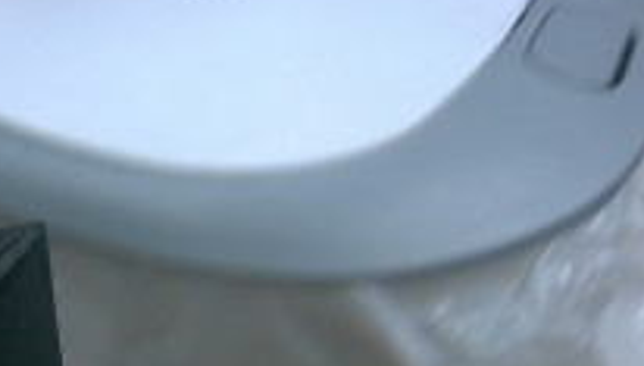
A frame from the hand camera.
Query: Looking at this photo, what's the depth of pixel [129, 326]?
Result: 14.1 cm.
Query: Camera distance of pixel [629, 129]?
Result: 14.9 cm.
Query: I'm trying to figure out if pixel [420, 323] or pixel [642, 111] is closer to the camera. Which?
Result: Pixel [420, 323].
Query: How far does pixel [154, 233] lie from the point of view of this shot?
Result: 12.8 cm.
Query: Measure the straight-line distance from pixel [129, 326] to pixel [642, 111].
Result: 12.2 cm.
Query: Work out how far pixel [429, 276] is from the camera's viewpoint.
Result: 12.4 cm.
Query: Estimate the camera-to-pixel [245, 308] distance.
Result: 12.8 cm.
